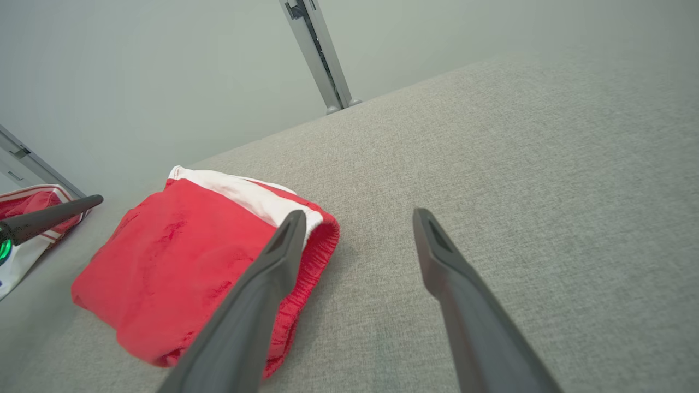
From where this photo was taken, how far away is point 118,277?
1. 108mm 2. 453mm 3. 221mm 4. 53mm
3.
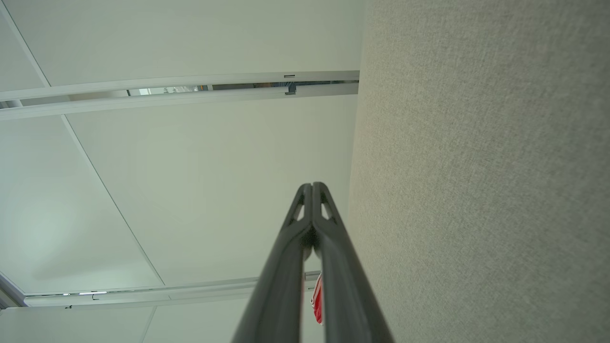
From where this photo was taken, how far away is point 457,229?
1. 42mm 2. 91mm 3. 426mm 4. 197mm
4.
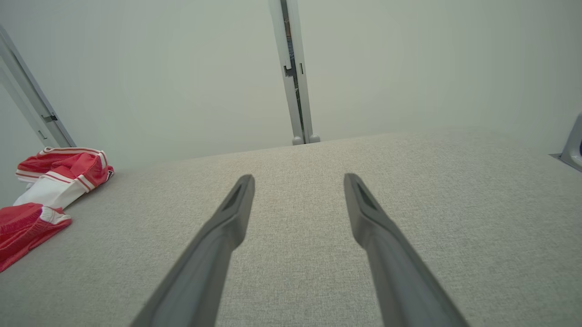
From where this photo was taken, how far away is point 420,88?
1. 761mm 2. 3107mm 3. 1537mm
1.
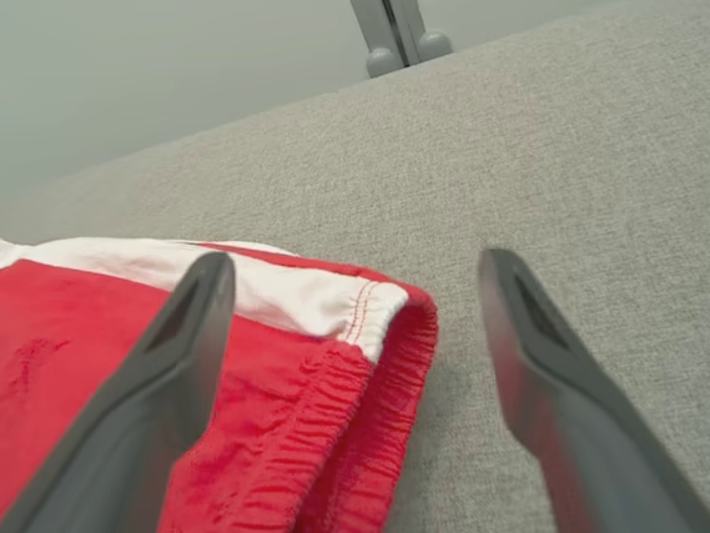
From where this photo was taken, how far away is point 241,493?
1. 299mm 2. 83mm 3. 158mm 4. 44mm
3.
